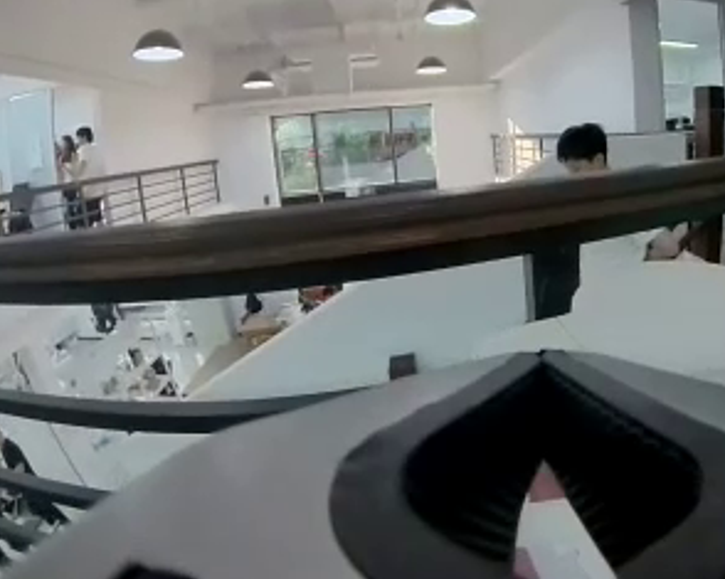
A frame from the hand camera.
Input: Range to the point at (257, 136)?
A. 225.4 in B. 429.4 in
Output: A
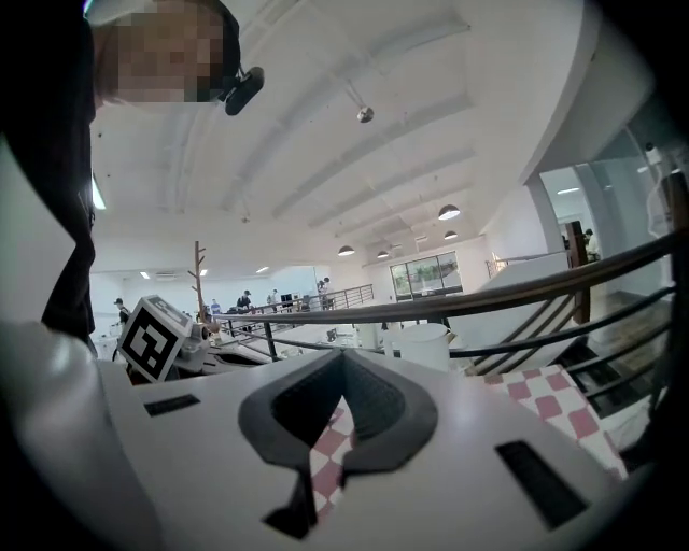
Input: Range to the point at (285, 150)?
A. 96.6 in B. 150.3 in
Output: A
